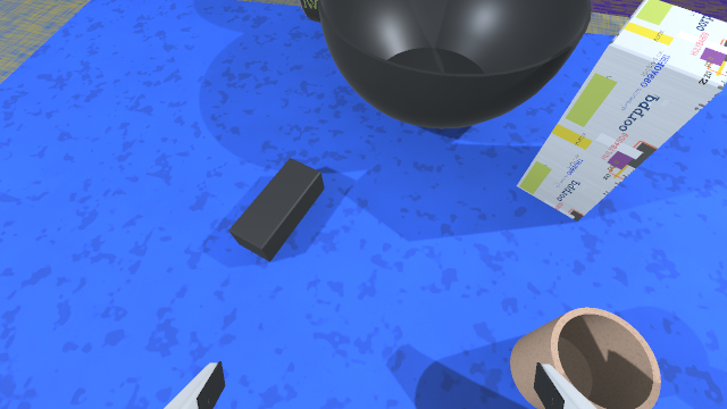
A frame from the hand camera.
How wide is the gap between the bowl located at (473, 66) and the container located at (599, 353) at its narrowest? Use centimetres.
10 centimeters.
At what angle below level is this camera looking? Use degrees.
59 deg.
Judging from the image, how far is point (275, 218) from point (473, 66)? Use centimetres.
19 centimeters.
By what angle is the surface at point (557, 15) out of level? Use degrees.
78 deg.
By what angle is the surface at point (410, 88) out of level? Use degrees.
85 deg.
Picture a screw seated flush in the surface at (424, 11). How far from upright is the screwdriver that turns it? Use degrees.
53 deg.
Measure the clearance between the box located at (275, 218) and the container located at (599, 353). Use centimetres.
13 centimeters.
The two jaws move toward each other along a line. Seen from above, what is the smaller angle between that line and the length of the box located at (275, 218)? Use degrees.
61 deg.
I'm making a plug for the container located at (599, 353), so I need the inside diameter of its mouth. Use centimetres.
3 centimeters.
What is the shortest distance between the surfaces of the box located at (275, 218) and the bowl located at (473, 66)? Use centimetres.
5 centimeters.
